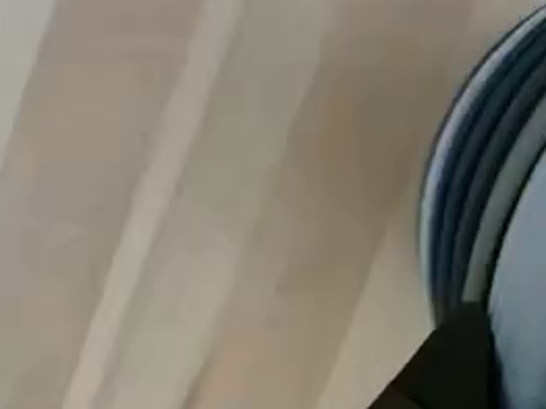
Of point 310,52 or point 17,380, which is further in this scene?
point 17,380

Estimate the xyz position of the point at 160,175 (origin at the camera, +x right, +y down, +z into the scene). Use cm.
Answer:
(-4.0, -1.1, 26.9)

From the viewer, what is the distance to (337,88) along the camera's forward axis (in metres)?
0.261

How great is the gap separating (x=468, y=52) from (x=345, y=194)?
0.243 ft

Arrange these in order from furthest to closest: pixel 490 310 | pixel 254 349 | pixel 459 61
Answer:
pixel 254 349
pixel 459 61
pixel 490 310

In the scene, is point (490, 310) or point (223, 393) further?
point (223, 393)

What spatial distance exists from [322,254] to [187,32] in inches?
3.86

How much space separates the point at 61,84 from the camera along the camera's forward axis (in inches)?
10.46

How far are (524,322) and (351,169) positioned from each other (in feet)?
0.614

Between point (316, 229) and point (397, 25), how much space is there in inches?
3.37

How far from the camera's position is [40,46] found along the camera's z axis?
0.264m

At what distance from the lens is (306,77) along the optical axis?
0.261 m

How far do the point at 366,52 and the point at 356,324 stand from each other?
109 millimetres

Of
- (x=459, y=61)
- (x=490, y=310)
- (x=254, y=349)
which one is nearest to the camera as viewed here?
(x=490, y=310)

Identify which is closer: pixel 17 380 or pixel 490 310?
pixel 490 310

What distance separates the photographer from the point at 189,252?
273 mm

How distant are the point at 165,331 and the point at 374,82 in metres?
0.127

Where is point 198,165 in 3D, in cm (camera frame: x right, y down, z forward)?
(-2.7, -1.5, 26.8)

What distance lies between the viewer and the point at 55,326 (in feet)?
0.917

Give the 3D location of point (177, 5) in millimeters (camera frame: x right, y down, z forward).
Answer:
(-33, -73, 260)

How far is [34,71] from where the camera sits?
0.871ft

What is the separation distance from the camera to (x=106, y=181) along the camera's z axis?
270mm

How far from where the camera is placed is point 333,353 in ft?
0.910
